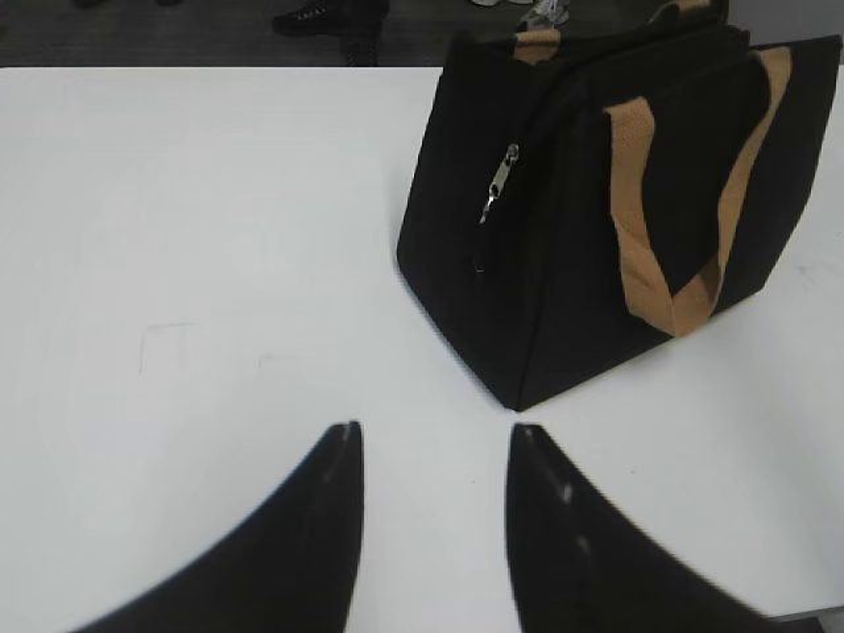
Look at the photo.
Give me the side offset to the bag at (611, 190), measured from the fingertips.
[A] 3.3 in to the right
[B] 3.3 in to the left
[A] 3.3 in to the right
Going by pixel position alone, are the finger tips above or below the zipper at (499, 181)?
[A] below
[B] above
[A] below
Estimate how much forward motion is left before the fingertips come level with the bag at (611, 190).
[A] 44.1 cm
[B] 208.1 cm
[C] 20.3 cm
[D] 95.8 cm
[C] 20.3 cm
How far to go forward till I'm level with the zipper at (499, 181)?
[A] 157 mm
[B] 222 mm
[B] 222 mm
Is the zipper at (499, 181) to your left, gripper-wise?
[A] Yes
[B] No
[B] No
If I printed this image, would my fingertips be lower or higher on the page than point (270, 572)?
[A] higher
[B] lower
[A] higher
